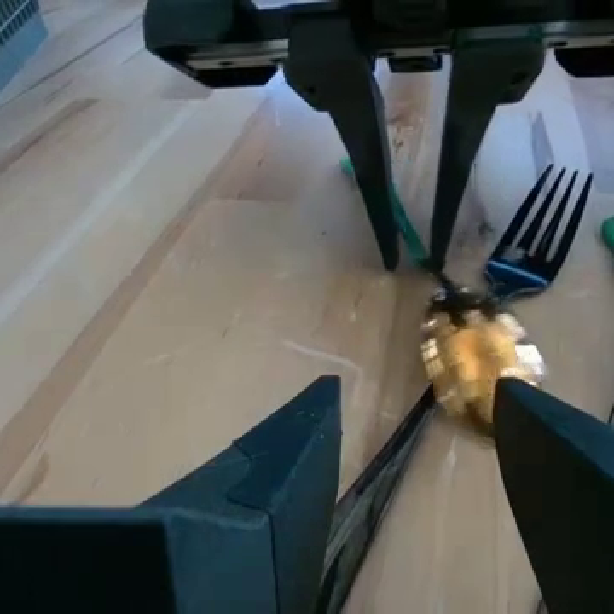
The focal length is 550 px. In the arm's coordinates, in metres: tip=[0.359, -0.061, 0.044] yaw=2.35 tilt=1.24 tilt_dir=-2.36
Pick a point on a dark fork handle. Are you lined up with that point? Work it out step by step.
Dark fork handle: at (377, 486)
Spot straight below the gripper: (399, 529)
Offset right in the image ≈ -0.006 m
Offset up in the image ≈ 0.011 m
Image right, in the arm's axes = (cos(yaw), sin(yaw)) = (cos(2.35), sin(2.35)) = (-0.703, 0.711)
Image up, in the arm's axes = (-sin(yaw), cos(yaw)) = (-0.711, -0.703)
Move = offset right × image right + offset up × image up = -0.006 × (-0.703, 0.711) + 0.011 × (-0.711, -0.703) = (-0.004, -0.012) m
Goal = tip + move = (0.359, -0.061) + (-0.004, -0.012) = (0.355, -0.073) m
Length of the move = √((-0.004)² + (-0.012)²) = 0.013 m
Lined up (within 0.02 m)? 0.013 < 0.02, so yes
